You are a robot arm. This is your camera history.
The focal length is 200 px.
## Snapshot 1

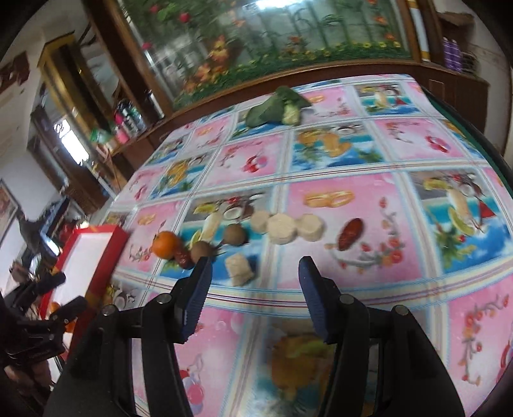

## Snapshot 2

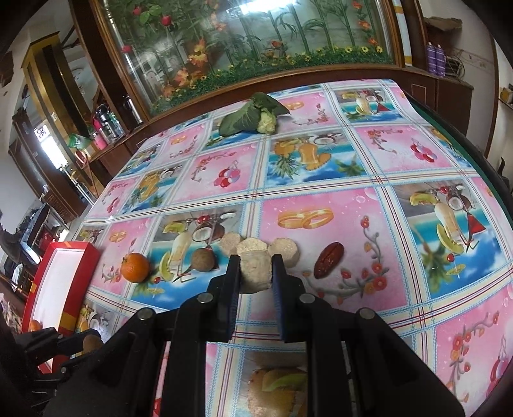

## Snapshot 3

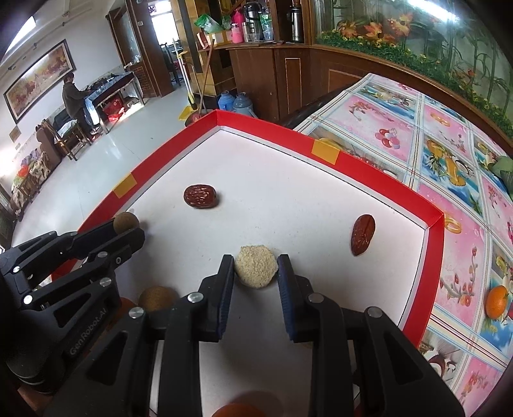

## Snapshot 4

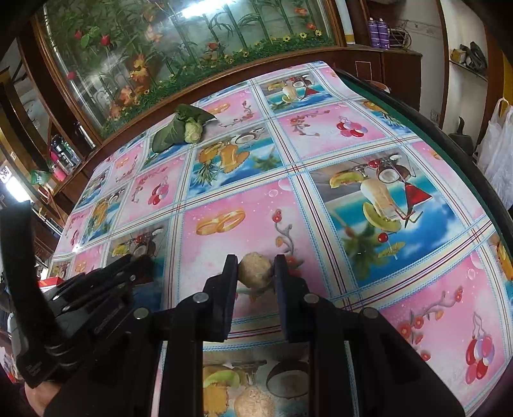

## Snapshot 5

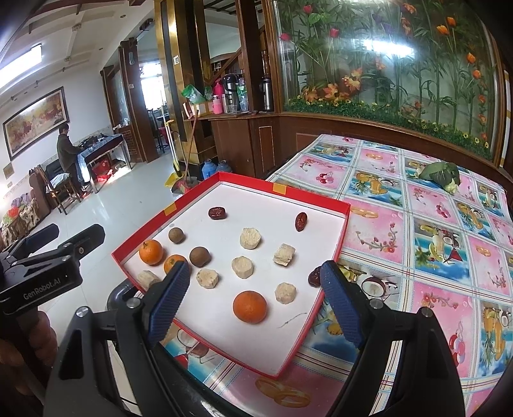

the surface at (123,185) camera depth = 2.59 m
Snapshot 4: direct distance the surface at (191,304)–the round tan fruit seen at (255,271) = 0.05 m
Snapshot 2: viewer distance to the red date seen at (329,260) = 0.14 m
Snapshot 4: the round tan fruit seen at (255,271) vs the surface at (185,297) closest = the round tan fruit seen at (255,271)
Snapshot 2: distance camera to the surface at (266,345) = 0.12 m
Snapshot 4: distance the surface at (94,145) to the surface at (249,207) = 1.69 m
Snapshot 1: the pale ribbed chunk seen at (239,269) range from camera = 0.16 m
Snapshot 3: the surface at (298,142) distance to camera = 0.17 m
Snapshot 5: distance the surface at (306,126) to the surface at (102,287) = 1.96 m
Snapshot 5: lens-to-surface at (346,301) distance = 0.07 m
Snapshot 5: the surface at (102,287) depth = 1.09 m
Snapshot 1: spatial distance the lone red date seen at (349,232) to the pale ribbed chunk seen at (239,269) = 0.10 m
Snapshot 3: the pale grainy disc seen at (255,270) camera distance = 0.11 m
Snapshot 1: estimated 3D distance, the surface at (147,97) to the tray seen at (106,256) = 1.60 m
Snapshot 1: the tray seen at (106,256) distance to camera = 0.24 m
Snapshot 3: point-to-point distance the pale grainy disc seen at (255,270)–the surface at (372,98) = 0.38 m
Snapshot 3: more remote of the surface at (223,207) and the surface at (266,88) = the surface at (266,88)
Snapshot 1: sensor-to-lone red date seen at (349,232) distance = 0.15 m
